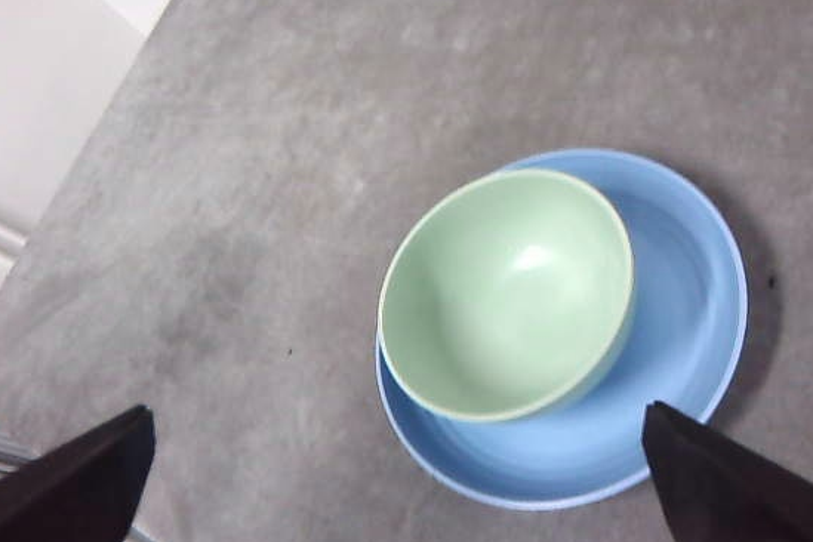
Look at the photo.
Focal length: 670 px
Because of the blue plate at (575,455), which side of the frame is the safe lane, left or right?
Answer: left
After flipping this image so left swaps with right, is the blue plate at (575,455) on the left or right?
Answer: left
